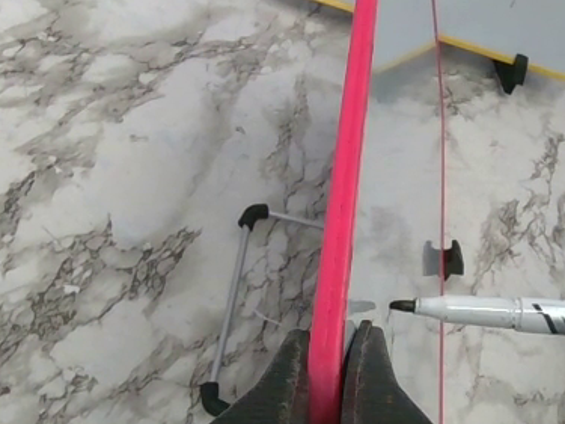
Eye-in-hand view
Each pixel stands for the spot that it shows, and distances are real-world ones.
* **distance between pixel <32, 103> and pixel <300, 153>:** 19.0 centimetres.
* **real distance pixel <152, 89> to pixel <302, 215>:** 14.3 centimetres.
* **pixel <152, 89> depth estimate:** 50.3 centimetres.
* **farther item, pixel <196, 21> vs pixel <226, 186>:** Pixel <196, 21>.
